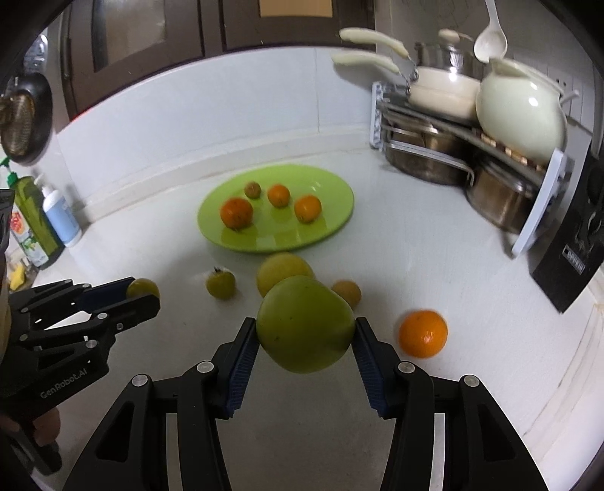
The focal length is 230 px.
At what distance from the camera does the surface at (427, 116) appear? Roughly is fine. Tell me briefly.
It's 29 cm away.
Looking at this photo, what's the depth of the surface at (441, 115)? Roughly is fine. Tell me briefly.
I'd estimate 29 cm.
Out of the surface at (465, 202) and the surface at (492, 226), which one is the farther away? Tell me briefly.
The surface at (465, 202) sits farther back.
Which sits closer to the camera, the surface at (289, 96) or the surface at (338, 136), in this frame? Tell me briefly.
The nearer one is the surface at (289, 96).
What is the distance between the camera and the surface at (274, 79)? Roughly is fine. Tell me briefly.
35 cm or so.
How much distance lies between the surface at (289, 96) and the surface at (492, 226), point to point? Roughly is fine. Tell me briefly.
About 45 cm, straight-line.
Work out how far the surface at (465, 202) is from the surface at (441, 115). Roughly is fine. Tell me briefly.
Estimated: 16 cm.
